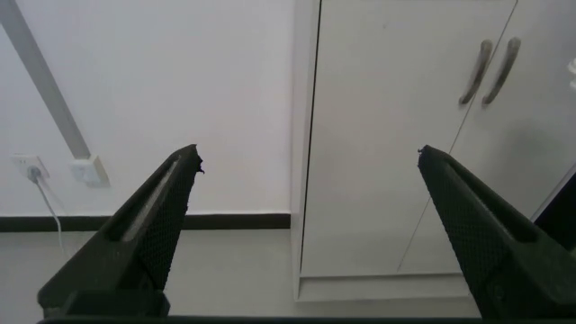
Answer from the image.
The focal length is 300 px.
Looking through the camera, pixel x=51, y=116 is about 25in away.
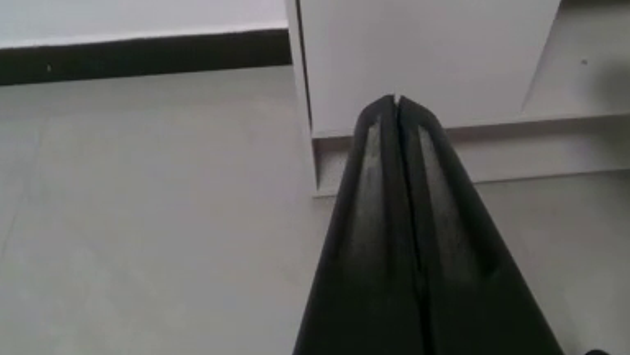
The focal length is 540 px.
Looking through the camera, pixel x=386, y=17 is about 17in away.
